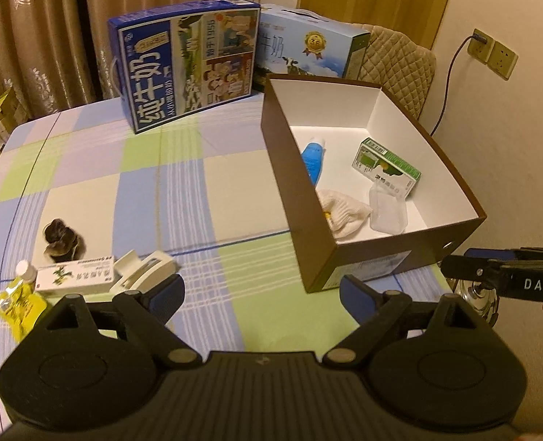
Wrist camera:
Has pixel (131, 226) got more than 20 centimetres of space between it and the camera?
yes

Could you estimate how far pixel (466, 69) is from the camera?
22.7 inches

